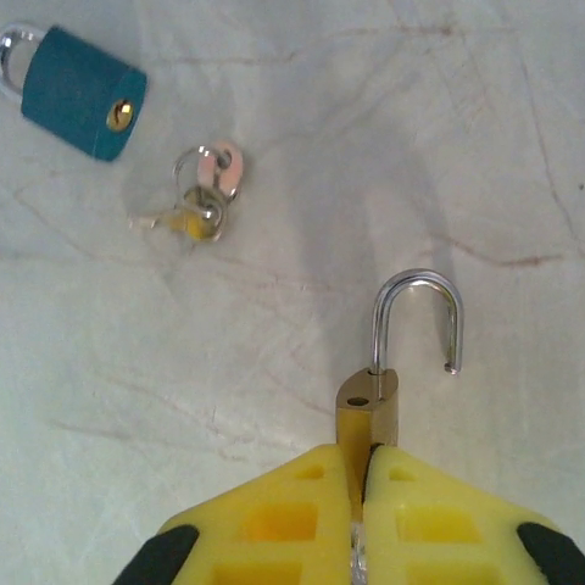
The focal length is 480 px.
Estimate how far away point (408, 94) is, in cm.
10.7
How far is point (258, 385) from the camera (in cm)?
12.1
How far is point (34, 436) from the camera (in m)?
0.138
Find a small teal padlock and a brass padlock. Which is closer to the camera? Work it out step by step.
Small teal padlock: at (82, 94), depth ≈ 11.3 cm
Brass padlock: at (367, 401), depth ≈ 9.3 cm
Comparison: 9.3 < 11.3
Closer: brass padlock
